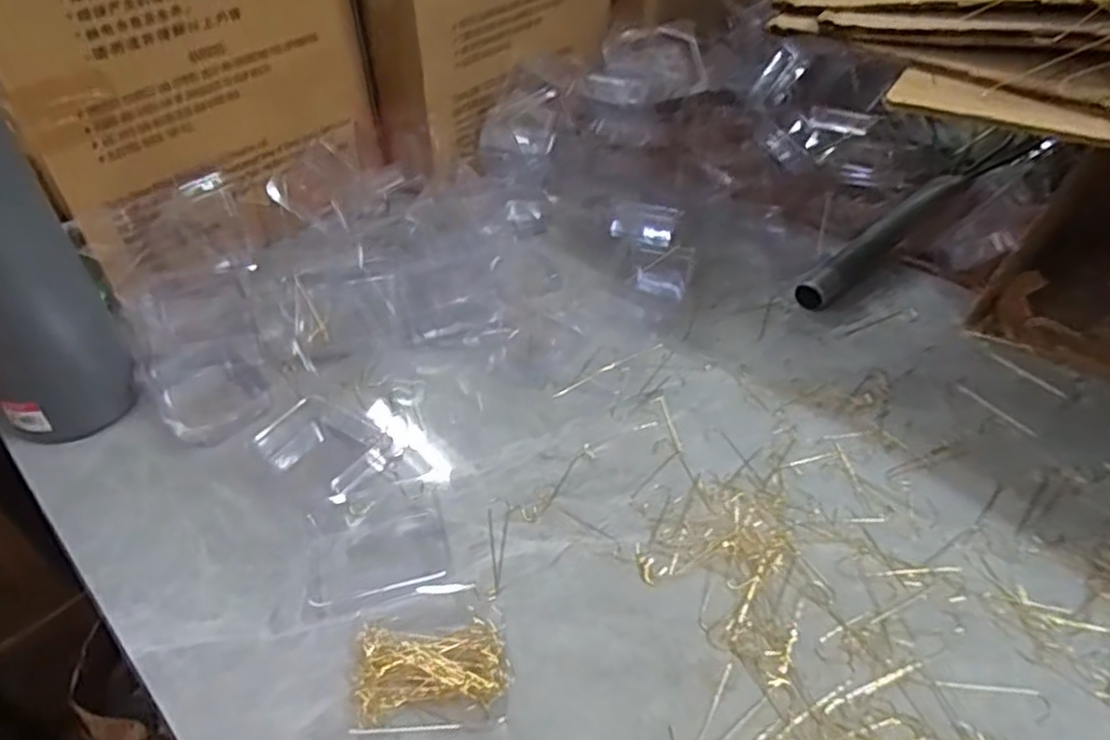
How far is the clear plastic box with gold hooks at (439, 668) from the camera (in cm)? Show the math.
Endpoints: (347, 674), (511, 674)
Real span ~ 8.1 cm
Apparent span = 511 - 347 = 164 px
Focal length ~ 690 px
Depth = focal length * real span / apparent span = 690 * 8.1 / 164 = 34.1 cm
